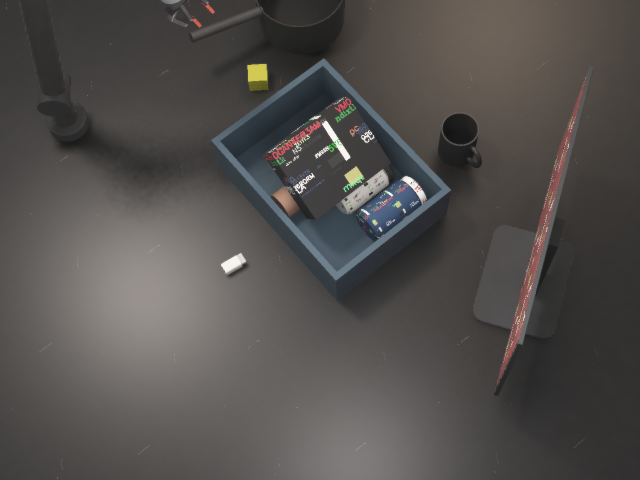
Please report the distance between the lens and the box @ x=327, y=158.
Answer: 223 centimeters
So how far is the plug @ x=233, y=264 from the monitor @ x=515, y=259?
Answer: 58 centimeters
How far away from the viewer does point x=470, y=157 sit?
Answer: 238 centimeters
Along the viewing direction, how far away is the plug @ x=233, y=264?
Answer: 231 centimeters
Calculate the distance from the mug @ x=459, y=140 to the box @ x=327, y=158.
Answer: 34 centimeters
Point x=349, y=232 is how far from point x=537, y=332?
Answer: 43 centimeters
